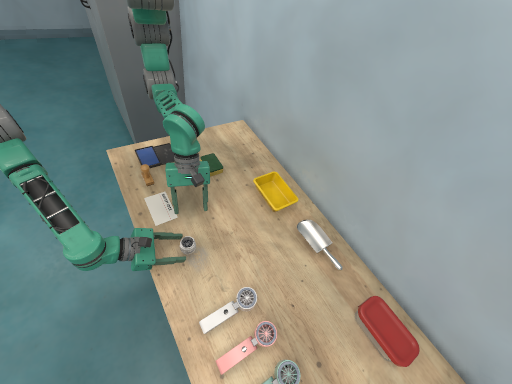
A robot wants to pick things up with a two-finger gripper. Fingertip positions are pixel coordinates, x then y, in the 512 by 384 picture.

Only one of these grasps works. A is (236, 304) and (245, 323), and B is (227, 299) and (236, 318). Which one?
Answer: B

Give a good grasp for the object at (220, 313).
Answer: [[224, 302], [232, 322]]

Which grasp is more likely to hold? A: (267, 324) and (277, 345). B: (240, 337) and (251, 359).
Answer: B

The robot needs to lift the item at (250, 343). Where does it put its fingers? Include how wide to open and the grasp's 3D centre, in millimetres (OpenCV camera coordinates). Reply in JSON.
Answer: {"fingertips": [[241, 337], [251, 358]], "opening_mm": 54, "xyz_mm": [-26, 412, 624]}

